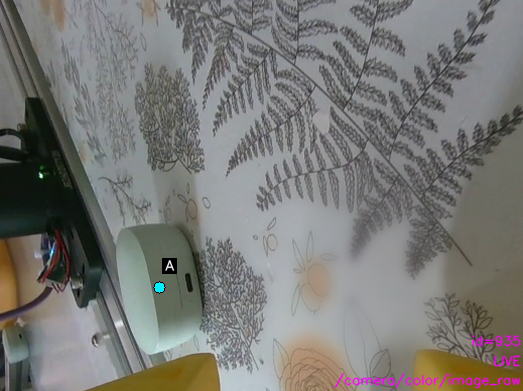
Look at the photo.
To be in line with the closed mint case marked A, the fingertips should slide 65 mm to the left.
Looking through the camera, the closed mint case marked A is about 167 mm away.
